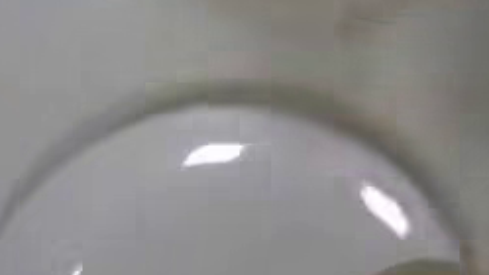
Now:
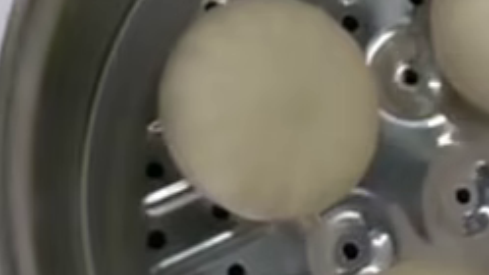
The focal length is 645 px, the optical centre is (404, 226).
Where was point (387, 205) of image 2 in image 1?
out of view
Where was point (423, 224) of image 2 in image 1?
out of view
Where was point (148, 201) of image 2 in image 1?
out of view
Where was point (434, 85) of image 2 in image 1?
out of view
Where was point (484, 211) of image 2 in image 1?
out of view
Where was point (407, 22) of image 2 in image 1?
out of view
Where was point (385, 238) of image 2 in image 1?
out of view
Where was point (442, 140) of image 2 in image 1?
out of view
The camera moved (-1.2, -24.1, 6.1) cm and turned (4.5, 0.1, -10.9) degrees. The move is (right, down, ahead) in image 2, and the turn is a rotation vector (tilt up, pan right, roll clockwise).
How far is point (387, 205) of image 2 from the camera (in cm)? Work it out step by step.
Match in image 1: out of view, so can't triangulate
Depth by eye ≈ 24.8 cm
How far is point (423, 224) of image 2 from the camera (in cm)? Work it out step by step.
Match in image 1: out of view, so can't triangulate
Depth by eye ≈ 25.1 cm
